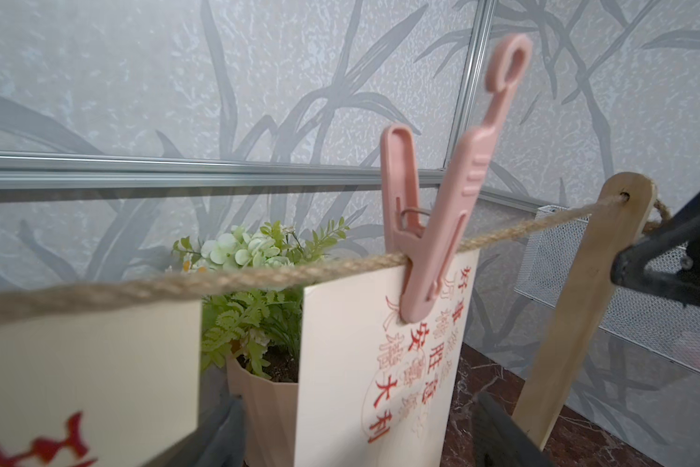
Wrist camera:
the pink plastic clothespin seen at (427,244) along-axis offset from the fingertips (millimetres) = 17
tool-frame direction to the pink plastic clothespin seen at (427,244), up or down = up
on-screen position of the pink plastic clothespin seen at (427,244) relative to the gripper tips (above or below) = above
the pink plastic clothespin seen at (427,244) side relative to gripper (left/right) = right
